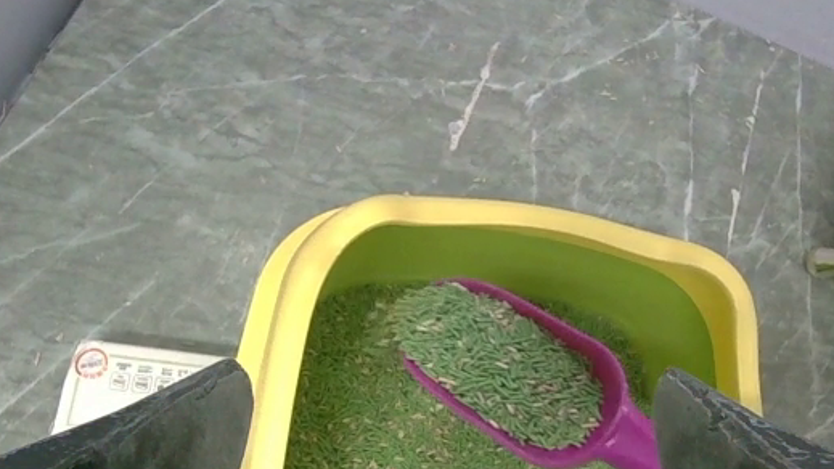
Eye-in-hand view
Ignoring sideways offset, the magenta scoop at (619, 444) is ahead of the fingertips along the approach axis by 0.045 m.
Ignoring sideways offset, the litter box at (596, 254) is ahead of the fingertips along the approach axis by 0.177 m.
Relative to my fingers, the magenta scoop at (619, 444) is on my right.
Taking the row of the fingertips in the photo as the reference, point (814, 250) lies above it.
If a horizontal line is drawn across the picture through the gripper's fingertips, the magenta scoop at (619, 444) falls below it.
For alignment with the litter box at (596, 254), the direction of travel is right.
